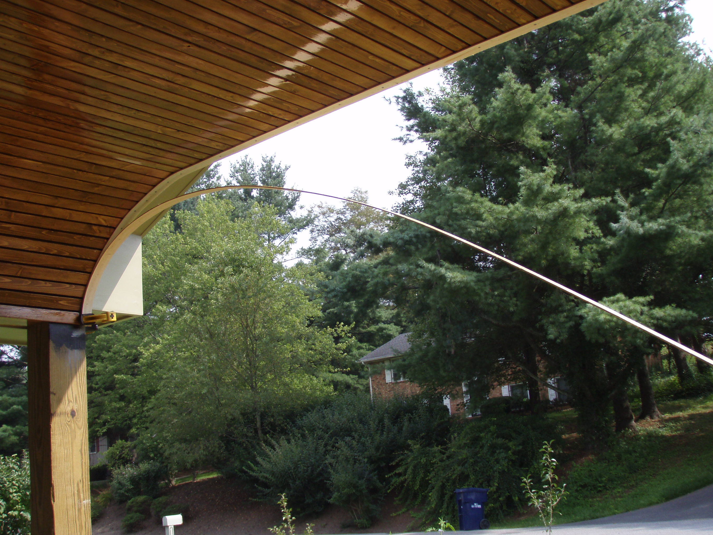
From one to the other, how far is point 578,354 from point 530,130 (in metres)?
5.09

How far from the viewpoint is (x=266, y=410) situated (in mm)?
17547

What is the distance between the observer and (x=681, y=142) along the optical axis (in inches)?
467

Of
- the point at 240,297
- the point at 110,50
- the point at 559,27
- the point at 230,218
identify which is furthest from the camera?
the point at 230,218

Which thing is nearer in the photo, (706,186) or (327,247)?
(706,186)

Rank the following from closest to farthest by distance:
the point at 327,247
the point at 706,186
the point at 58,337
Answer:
the point at 58,337 < the point at 706,186 < the point at 327,247

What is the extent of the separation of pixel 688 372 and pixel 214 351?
15.6 meters

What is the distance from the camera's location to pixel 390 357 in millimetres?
24804

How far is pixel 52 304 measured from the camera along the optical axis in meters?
4.00

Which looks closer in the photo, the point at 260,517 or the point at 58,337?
the point at 58,337

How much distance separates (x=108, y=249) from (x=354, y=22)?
2391 mm

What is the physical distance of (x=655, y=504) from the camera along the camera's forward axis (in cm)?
1062

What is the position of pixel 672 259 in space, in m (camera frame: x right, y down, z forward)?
(6.21, -0.16, 11.64)

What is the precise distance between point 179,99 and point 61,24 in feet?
2.14

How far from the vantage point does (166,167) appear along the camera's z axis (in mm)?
3520

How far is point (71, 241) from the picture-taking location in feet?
12.4

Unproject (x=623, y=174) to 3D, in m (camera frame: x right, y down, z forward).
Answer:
(5.86, -2.04, 13.04)

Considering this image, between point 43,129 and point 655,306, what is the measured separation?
1206 centimetres

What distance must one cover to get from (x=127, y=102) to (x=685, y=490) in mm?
11780

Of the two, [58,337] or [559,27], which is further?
[559,27]

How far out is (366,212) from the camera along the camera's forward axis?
132ft

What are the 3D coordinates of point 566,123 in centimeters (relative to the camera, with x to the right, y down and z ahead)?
(467, -320, 1326)

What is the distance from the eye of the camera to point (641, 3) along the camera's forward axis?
45.7ft
